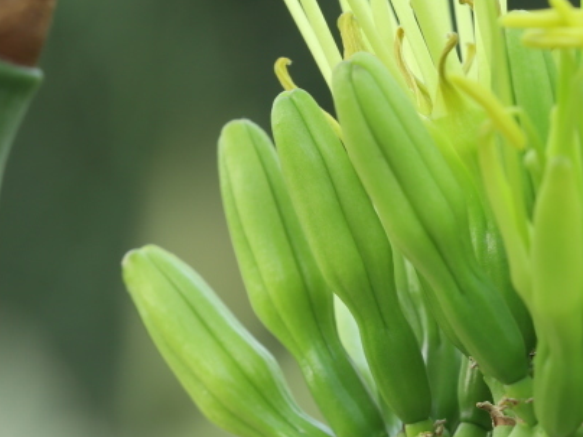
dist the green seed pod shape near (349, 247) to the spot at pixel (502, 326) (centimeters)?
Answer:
Just about 3.2 cm.
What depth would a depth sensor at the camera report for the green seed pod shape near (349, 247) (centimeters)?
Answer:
Roughly 34.2 cm from the viewpoint.
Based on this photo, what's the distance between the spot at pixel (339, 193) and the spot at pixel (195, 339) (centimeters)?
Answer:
3.9 cm
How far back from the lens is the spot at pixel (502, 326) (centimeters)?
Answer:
I'd say 32.6 cm.
